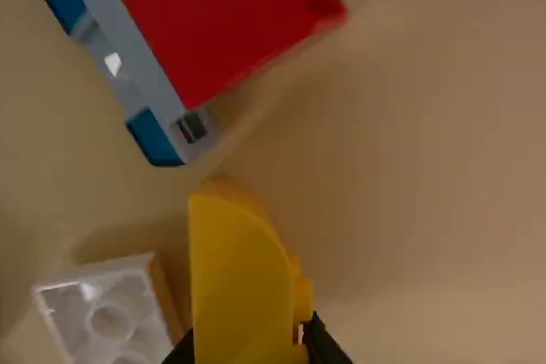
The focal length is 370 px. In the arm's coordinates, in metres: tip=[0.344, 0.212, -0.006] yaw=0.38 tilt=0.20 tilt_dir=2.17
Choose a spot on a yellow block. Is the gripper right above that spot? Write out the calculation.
Yellow block: pixel (240, 300)
Where the gripper would land: (255, 342)
Gap right in the image ≈ -0.002 m
Gap up in the image ≈ 0.025 m
Image right, in the arm's axes = (cos(yaw), sin(yaw)) = (cos(0.38), sin(0.38)) = (0.929, 0.371)
Image up, in the arm's axes = (-sin(yaw), cos(yaw)) = (-0.371, 0.929)
Move = gap right × image right + gap up × image up = -0.002 × (0.929, 0.371) + 0.025 × (-0.371, 0.929) = (-0.011, 0.022) m
Target = tip + move = (0.344, 0.212) + (-0.011, 0.022) = (0.333, 0.234) m
Length of the move = √((-0.011)² + 0.022²) = 0.025 m
Lined up (within 0.02 m)? 0.025 ≥ 0.02, so no
